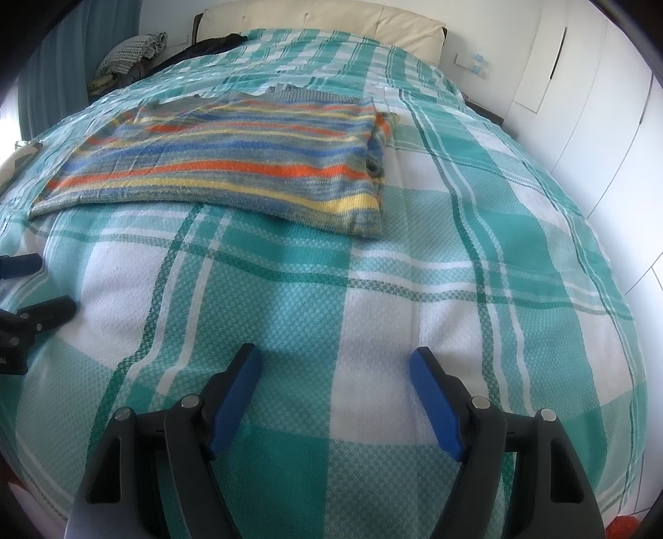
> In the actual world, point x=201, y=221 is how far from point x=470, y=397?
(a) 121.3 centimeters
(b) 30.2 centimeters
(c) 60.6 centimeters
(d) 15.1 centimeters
(d)
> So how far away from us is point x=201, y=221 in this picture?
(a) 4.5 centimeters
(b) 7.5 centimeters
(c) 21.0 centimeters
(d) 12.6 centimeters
(d)
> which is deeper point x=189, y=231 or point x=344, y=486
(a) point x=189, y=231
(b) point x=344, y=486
(a)
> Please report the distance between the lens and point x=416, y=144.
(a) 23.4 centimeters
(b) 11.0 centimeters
(a)
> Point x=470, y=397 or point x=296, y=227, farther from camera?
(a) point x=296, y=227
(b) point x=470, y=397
(a)
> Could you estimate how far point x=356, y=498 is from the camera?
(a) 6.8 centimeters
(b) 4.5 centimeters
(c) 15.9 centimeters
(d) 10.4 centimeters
(a)
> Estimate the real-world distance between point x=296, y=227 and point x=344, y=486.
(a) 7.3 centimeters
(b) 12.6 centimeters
(b)
